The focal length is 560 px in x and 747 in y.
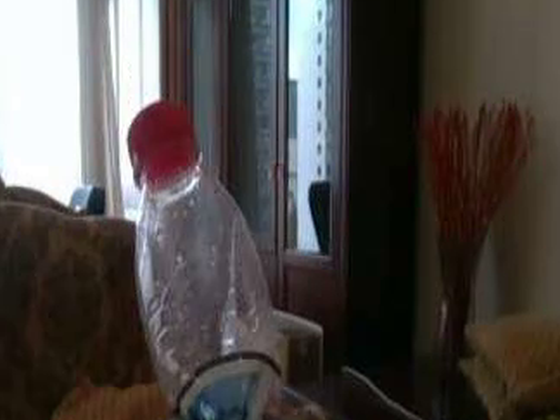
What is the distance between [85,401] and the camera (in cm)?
135.2

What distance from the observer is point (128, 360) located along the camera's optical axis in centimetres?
153.9

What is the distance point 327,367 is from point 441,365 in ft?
1.576

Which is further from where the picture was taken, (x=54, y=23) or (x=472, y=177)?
(x=54, y=23)

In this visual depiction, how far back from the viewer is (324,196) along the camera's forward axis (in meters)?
2.507

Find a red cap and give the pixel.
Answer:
(161, 140)

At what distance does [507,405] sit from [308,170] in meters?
1.271

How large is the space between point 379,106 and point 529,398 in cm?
122.7

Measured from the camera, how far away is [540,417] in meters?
1.454

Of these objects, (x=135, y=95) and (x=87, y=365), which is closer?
(x=87, y=365)

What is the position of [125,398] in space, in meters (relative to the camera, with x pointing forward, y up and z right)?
(1.294, -0.338, -0.371)

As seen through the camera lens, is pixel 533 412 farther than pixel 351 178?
No

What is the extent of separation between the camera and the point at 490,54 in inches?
92.87

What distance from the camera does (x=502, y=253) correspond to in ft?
7.512

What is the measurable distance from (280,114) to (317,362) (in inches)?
37.94

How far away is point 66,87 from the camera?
3.658 meters

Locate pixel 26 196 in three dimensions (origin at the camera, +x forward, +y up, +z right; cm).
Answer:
(158.7, 3.4, -75.3)

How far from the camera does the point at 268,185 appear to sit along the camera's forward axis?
2.859 meters
